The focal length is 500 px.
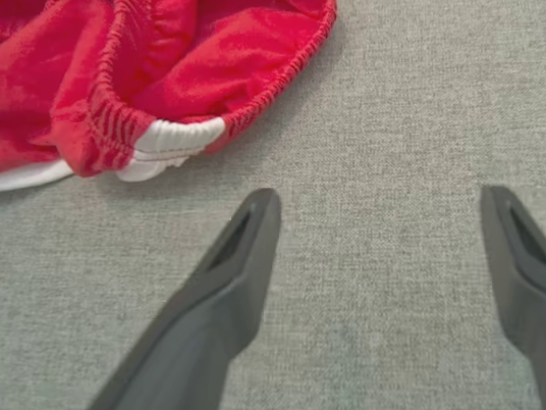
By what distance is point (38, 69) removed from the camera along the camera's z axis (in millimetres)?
194

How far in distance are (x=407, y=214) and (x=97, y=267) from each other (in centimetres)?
10.9

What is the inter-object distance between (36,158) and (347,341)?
0.444ft

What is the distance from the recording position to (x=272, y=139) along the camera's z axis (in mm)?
187

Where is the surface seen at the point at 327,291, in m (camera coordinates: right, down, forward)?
(0.017, 0.027, 0.159)

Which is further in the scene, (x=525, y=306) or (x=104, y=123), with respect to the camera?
(x=104, y=123)

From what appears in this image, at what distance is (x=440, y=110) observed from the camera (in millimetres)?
170

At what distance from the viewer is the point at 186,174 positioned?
19.2 centimetres

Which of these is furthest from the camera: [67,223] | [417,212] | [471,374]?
[67,223]

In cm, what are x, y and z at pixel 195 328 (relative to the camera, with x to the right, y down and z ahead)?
(-1.1, 1.7, 7.6)

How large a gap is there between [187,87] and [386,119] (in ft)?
0.235

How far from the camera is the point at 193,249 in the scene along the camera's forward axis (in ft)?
0.588

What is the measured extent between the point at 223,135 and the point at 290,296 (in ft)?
0.185

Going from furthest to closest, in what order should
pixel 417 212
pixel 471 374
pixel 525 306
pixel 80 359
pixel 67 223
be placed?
pixel 67 223, pixel 80 359, pixel 417 212, pixel 471 374, pixel 525 306

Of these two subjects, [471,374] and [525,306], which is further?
[471,374]

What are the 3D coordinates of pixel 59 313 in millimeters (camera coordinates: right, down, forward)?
(-71, 36, 188)

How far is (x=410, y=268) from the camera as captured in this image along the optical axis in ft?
0.501

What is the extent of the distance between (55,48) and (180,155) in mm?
70

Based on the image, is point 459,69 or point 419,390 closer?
point 419,390

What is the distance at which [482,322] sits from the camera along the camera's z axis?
0.462 ft

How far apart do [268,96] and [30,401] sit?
126 millimetres

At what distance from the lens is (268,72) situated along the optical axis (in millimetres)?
189

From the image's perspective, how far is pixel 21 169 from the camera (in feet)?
0.686
